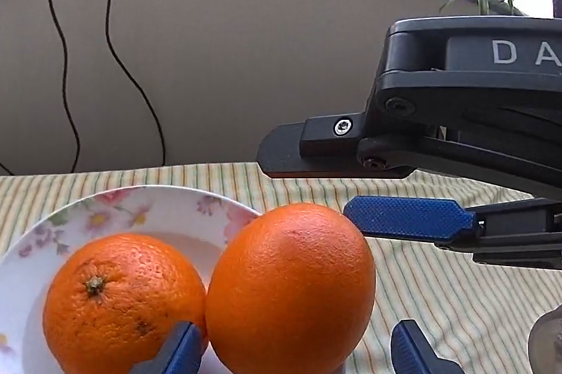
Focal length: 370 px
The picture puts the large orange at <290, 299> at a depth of 0.118 m.
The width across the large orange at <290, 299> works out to 0.070 m.
